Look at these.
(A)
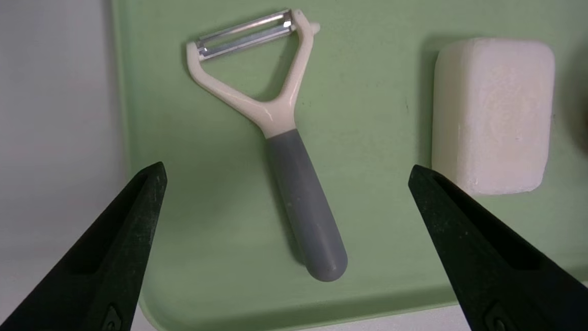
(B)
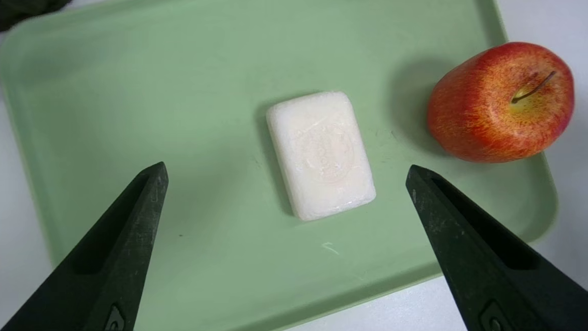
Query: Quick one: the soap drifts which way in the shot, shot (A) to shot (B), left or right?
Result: Left.
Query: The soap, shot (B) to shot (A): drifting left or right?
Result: Right.
